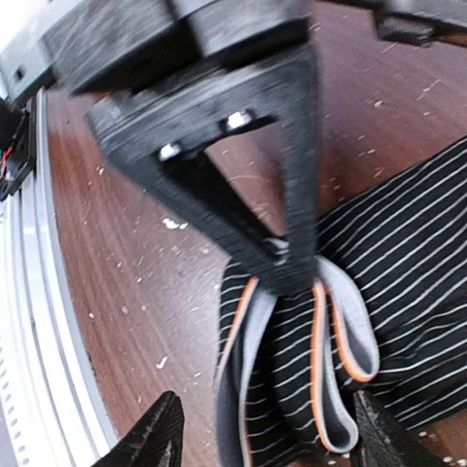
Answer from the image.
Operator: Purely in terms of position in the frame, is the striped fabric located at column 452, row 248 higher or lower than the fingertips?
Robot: higher
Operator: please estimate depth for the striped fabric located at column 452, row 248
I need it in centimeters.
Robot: 10.2
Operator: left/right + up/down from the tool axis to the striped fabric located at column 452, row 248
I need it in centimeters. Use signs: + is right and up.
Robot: (6.6, 4.1)
